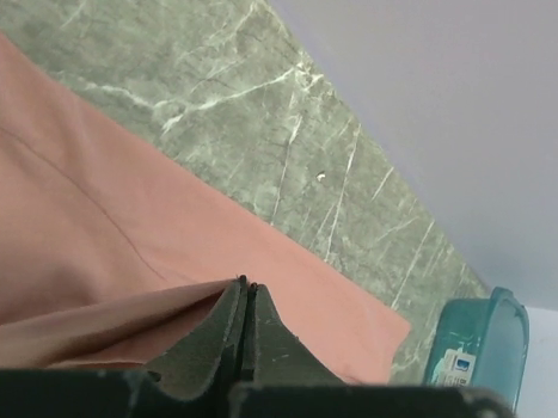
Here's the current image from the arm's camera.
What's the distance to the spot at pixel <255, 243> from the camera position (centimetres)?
42.0 centimeters
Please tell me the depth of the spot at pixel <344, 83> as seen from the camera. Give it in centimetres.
49.8 centimeters
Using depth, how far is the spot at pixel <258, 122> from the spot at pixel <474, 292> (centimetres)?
62.0 centimeters
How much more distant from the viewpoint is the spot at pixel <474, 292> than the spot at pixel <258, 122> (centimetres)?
43.2 centimeters
